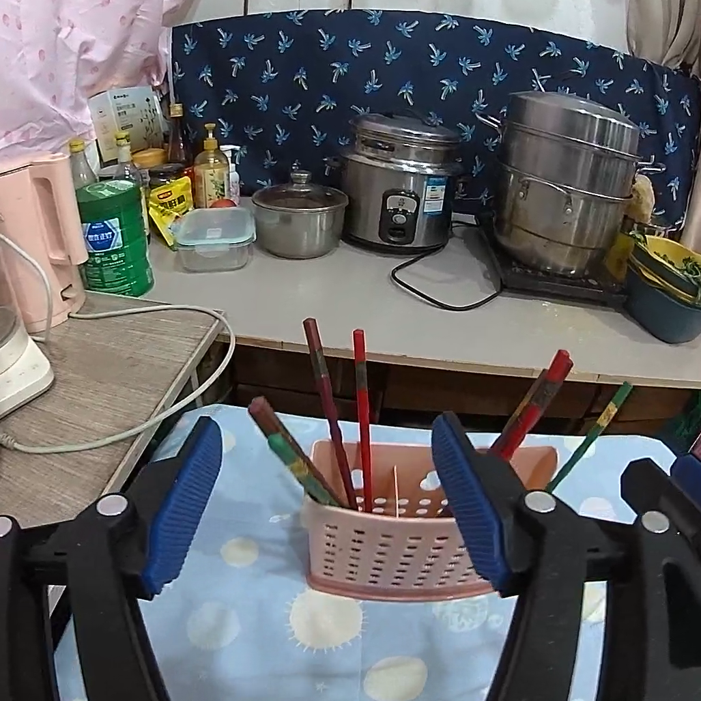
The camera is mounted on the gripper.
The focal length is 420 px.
To get the green canister out of the picture by the longest sideways route, do I slide it right or left?
A. left B. right
=> B
If the camera pans right, will the green canister drift toward the middle of the frame?
A. no B. yes
=> A
